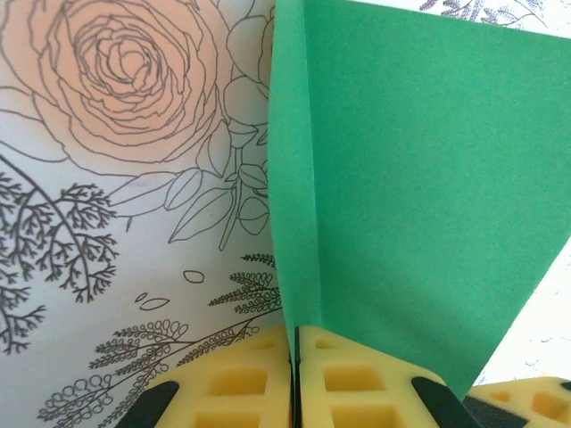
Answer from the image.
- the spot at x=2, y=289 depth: 6.0 cm
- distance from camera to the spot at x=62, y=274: 6.5 cm
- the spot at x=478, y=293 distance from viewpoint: 9.0 cm
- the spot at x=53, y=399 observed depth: 6.9 cm
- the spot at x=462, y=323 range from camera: 9.5 cm
